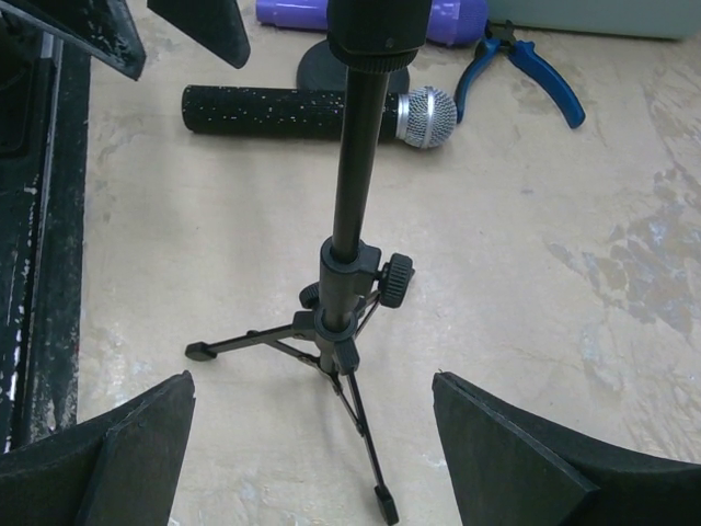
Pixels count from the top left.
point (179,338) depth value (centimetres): 32.9
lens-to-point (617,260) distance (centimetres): 39.0
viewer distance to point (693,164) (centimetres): 44.8
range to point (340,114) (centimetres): 40.3
